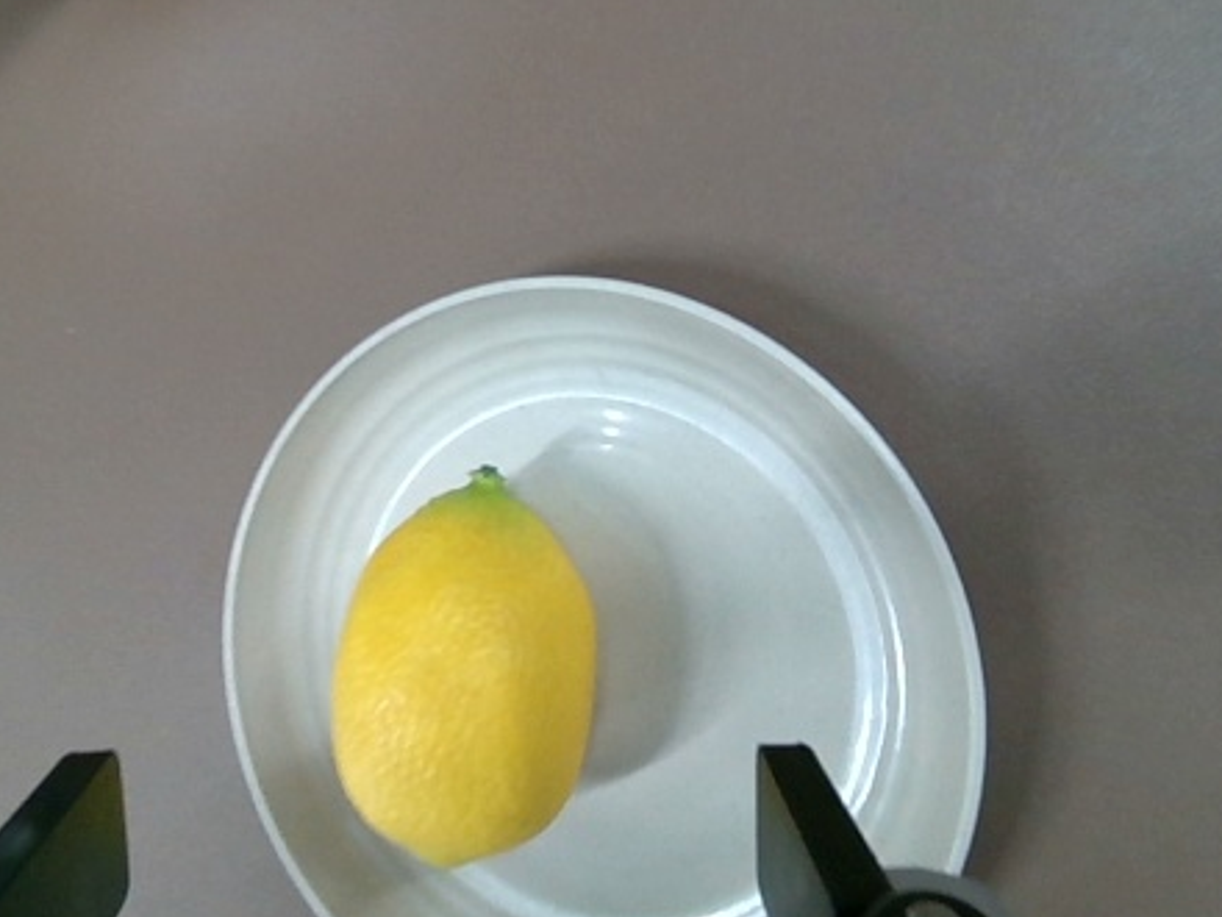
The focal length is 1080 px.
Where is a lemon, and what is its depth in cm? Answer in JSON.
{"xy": [462, 701], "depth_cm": 23.1}
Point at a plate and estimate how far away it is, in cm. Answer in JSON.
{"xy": [759, 548], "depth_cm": 26.1}
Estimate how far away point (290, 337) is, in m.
0.324
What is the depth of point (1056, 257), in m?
0.241
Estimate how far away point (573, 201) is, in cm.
28.8
